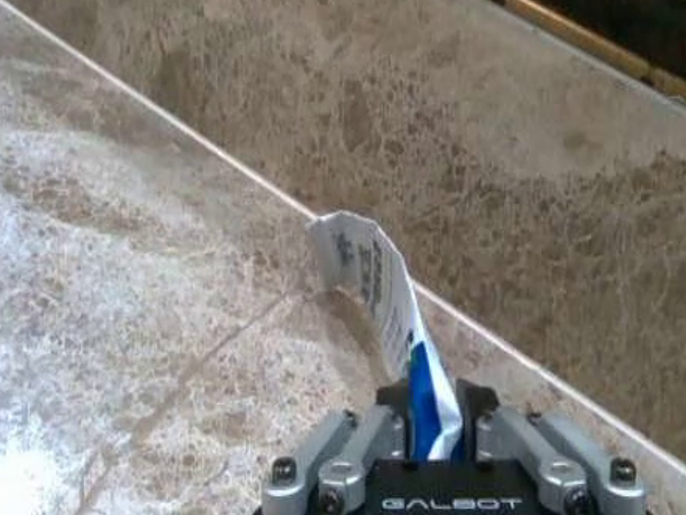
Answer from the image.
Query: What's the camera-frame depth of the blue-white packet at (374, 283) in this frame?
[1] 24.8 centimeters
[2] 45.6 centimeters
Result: [1]
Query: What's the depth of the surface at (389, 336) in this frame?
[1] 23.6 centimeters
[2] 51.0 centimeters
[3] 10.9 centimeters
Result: [1]
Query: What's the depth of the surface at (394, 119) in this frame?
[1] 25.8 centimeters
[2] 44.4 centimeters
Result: [1]
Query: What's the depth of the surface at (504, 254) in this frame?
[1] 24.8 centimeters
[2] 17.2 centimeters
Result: [1]
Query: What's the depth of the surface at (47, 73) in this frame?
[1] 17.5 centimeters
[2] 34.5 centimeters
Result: [2]
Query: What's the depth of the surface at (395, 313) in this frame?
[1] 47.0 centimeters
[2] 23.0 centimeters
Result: [2]
